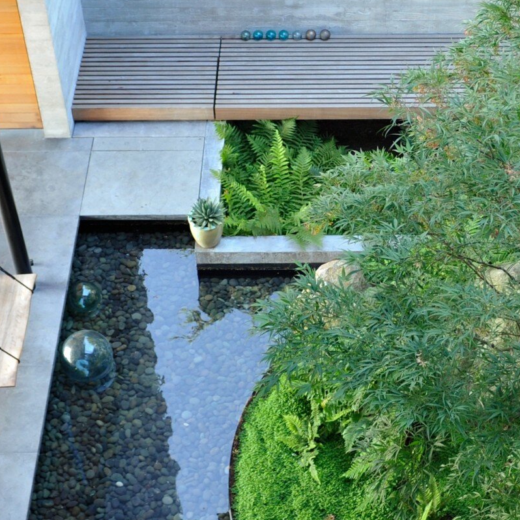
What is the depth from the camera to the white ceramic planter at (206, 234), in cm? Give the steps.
Edges: (189, 227), (223, 227)
True size across the line of sight ≈ 31.2 cm
Apparent size = 223 - 189 = 34 px
Focal length ≈ 890 px
Distance from the camera = focal length × true size / apparent size = 890 × 31.2 / 34 = 816.7 cm
